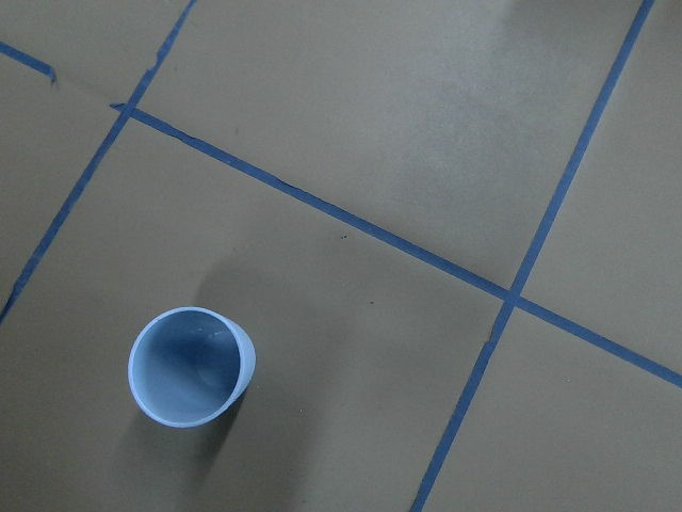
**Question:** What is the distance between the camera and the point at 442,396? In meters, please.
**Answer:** 0.427

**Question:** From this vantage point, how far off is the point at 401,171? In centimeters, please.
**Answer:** 46.0

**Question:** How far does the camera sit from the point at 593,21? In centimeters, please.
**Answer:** 48.3

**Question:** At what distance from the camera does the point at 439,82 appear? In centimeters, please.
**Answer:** 47.4

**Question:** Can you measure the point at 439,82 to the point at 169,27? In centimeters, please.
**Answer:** 27.1

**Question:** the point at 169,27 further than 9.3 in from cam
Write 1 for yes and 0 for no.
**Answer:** 1

